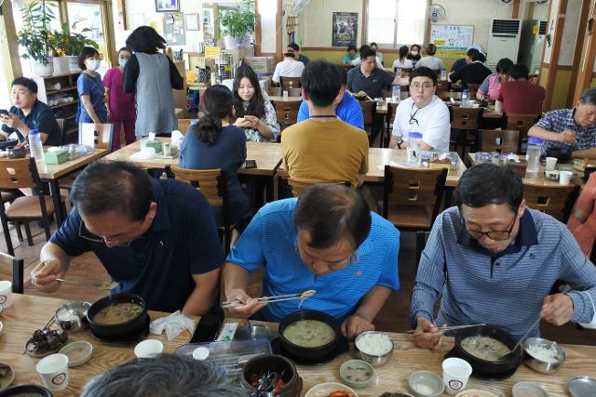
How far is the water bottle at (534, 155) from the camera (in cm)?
338.7
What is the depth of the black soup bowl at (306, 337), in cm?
139.1
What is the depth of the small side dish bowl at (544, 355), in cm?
137.8
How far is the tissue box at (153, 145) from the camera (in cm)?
393.0
